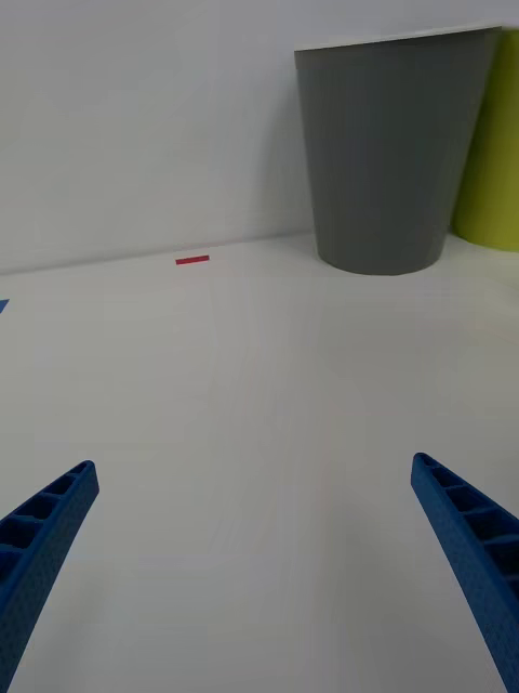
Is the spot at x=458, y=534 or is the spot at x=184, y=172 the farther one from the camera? The spot at x=184, y=172, it's more distant.
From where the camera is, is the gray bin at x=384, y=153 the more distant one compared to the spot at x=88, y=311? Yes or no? No
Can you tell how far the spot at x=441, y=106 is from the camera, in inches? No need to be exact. The depth is 15 inches.
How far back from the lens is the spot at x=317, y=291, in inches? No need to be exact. Roughly 19 inches.
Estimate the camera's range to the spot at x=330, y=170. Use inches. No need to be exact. Looks like 18 inches.
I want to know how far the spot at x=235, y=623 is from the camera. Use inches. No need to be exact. That's 8 inches.
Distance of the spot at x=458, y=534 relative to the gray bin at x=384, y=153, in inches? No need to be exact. Around 15 inches.
